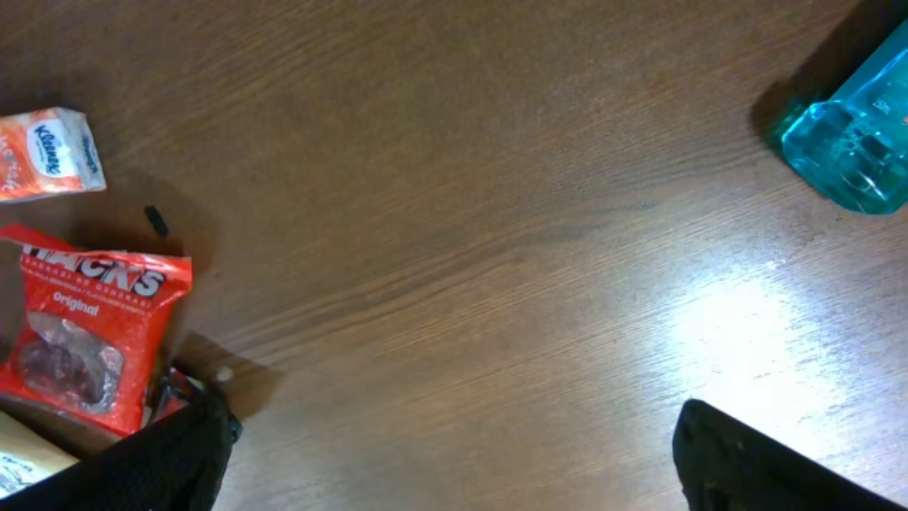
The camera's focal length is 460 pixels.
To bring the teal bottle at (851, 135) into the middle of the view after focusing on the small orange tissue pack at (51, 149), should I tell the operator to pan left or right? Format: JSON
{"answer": "right"}
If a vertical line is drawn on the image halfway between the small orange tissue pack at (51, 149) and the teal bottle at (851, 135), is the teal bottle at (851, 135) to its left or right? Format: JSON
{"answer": "right"}
